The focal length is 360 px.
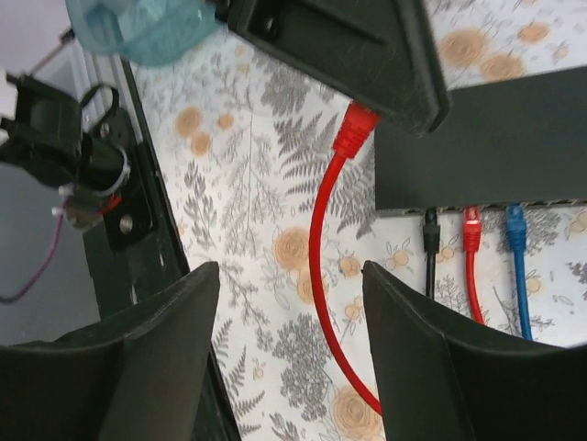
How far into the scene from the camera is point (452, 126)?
28.4 cm

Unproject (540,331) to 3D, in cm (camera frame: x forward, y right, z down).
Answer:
(25.1, 17.4, 7.5)

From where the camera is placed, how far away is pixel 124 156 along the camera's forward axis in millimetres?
435

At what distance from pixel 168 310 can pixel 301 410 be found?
251 millimetres

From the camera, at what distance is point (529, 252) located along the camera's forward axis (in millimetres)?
264

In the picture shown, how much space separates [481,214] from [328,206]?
0.128 meters

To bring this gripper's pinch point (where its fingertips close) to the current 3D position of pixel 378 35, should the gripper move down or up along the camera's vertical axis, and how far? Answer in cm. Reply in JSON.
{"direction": "up", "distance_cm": 8.7}

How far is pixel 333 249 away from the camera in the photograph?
0.324 meters

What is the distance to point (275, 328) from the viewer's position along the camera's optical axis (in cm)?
32.8

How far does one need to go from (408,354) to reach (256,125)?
341 mm

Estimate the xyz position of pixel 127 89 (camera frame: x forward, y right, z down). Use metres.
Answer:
(0.497, -0.232, -0.187)

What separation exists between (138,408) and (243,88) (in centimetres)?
39.1

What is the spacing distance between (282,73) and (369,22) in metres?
0.285

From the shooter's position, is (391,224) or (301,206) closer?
(391,224)

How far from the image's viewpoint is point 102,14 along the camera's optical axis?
1.662 ft

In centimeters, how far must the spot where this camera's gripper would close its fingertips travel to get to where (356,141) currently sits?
6.2

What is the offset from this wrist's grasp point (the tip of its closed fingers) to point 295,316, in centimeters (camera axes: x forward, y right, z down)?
(17.4, 0.3, 6.3)

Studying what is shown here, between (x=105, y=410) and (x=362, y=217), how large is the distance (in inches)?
10.93

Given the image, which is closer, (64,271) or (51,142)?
(51,142)

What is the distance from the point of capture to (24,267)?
0.493 meters

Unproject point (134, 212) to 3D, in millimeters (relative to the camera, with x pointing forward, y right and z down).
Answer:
(427, -190, -14)

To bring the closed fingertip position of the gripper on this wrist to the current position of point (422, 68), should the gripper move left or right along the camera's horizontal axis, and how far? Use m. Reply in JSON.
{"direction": "right", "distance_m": 0.047}

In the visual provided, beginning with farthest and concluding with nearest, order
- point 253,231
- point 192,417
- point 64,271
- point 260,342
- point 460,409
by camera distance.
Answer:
point 64,271
point 253,231
point 260,342
point 192,417
point 460,409

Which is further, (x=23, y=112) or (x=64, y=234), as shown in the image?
(x=64, y=234)

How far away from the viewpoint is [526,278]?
26.1cm

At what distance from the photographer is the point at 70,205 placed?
18.92 inches

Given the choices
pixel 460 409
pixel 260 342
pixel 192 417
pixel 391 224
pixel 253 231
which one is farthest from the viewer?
pixel 253 231
